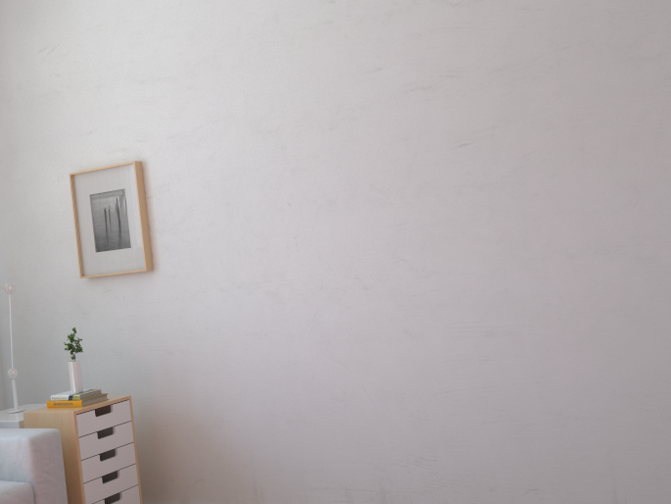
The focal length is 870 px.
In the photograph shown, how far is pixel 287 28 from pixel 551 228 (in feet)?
4.70

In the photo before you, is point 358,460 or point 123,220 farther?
point 123,220

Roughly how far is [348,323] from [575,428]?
1016 millimetres

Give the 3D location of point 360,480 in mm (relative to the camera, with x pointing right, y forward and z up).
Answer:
(108, 3679, -966)

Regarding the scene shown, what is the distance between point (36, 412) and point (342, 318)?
1.38 m

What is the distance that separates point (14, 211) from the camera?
181 inches

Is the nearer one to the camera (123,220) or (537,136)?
(537,136)

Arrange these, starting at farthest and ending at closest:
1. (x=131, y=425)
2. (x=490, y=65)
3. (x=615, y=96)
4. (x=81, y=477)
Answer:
(x=131, y=425) > (x=81, y=477) > (x=490, y=65) > (x=615, y=96)

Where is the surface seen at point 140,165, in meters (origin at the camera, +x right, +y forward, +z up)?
(-0.93, 4.16, 0.41)

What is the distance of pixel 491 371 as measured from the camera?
337 centimetres

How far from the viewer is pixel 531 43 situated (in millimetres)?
3231

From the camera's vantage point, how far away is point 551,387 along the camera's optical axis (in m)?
3.26

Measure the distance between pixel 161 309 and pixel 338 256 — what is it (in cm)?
100

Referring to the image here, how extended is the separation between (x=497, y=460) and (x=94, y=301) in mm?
2155

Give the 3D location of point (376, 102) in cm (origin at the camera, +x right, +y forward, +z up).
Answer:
(17, 355, 61)

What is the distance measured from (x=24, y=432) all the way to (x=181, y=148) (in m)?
1.42

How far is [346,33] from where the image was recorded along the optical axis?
11.8 ft

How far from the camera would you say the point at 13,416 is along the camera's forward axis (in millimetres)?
4035

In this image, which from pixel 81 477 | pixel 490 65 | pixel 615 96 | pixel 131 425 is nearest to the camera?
pixel 615 96

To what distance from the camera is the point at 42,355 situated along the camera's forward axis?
15.0 ft

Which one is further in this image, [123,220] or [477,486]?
[123,220]

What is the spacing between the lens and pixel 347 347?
3.68 meters

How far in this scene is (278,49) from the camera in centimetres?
377
